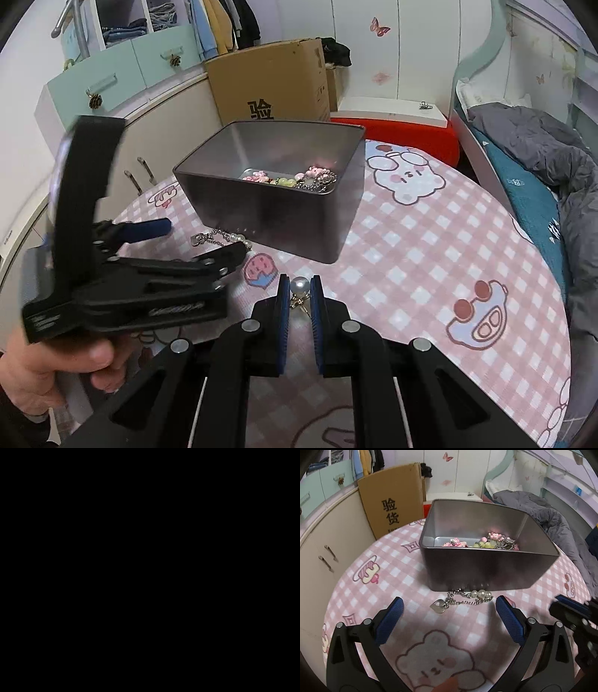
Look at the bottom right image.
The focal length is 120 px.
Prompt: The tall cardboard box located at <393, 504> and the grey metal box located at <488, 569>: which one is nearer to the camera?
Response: The grey metal box.

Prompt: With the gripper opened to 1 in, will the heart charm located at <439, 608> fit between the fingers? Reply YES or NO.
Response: YES.

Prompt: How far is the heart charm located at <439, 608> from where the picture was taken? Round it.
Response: 5 in.

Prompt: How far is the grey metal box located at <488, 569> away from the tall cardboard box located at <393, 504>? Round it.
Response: 33 in.

